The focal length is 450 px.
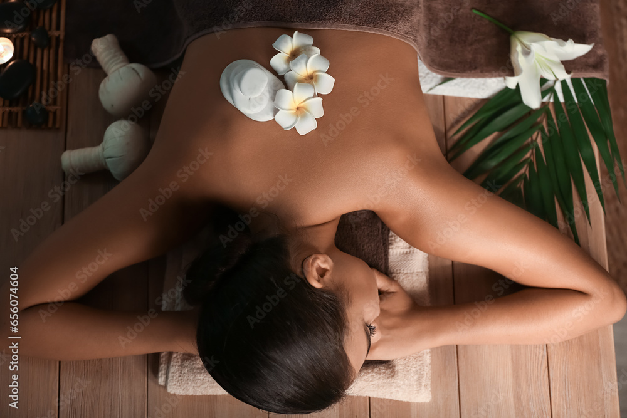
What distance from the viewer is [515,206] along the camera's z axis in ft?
3.16

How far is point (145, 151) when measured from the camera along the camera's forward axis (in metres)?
1.08

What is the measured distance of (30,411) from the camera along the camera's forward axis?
3.43ft

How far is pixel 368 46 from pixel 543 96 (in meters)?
0.57

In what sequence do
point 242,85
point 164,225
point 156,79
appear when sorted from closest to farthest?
1. point 242,85
2. point 164,225
3. point 156,79

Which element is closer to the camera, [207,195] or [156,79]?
[207,195]

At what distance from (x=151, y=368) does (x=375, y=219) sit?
2.18 feet

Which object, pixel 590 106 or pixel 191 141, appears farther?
pixel 590 106

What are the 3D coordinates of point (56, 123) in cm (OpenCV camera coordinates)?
(-66, -22, 114)

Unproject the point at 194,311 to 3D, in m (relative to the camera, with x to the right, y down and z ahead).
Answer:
(-0.26, 0.22, 0.96)

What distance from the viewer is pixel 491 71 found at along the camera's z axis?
3.79 ft

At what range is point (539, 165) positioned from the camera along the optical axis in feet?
3.83

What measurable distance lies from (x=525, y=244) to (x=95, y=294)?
995mm

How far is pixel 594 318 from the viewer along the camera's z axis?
103 centimetres

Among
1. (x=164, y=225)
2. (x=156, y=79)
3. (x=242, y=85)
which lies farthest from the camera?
(x=156, y=79)

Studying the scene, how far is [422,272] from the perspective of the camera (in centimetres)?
115

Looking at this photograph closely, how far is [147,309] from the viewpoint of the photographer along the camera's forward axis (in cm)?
111

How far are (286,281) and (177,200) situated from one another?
0.31 m

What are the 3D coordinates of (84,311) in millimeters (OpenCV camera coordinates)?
(-490, 218, 954)

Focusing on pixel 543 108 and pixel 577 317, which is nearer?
pixel 577 317

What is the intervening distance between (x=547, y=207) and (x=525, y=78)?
333 mm

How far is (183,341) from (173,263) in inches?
8.0

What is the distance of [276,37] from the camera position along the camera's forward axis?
2.93 ft
